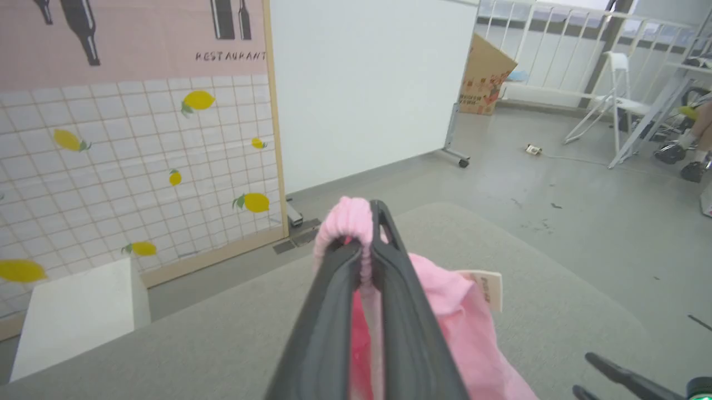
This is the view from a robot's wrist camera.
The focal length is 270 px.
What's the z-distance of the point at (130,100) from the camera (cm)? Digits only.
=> 60.7
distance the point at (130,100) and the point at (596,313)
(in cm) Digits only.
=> 103.3
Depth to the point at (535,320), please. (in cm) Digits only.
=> 42.5
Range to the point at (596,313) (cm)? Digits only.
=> 44.9
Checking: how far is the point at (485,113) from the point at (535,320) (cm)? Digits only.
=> 278.3
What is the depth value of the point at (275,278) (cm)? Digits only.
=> 47.2
